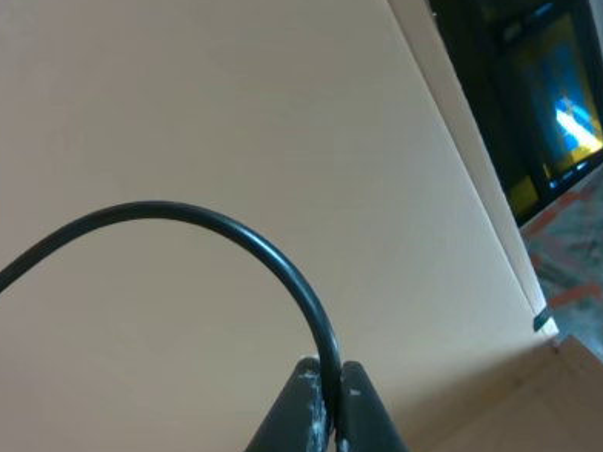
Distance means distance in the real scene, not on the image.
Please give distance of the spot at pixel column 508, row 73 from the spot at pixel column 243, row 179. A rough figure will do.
Approximately 231 centimetres.
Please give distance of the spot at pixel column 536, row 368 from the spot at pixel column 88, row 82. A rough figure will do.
Approximately 95 centimetres.
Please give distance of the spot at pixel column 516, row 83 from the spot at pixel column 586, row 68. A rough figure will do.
Approximately 46 centimetres.
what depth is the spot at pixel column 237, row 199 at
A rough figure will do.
Approximately 53 centimetres.
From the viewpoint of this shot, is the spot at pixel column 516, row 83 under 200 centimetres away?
No.
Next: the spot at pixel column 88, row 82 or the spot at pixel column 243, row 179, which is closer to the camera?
The spot at pixel column 88, row 82.
